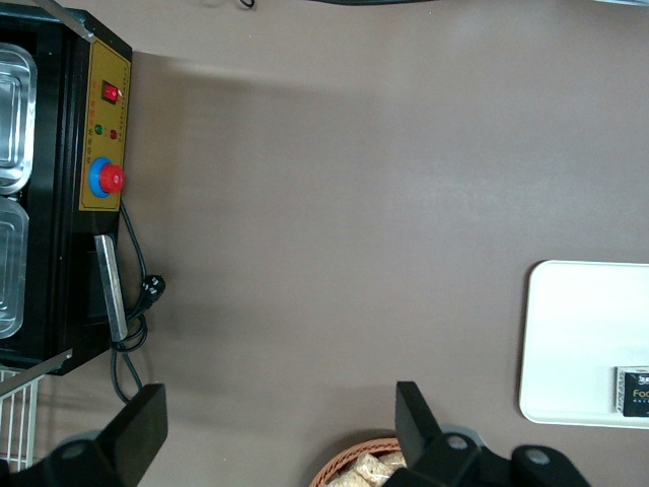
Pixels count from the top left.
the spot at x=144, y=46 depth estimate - 581 millimetres.
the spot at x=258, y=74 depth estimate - 582 millimetres.
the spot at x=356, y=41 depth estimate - 579 millimetres.
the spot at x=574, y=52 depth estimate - 578 millimetres.
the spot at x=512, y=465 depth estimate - 94 millimetres.
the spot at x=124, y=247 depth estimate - 600 millimetres.
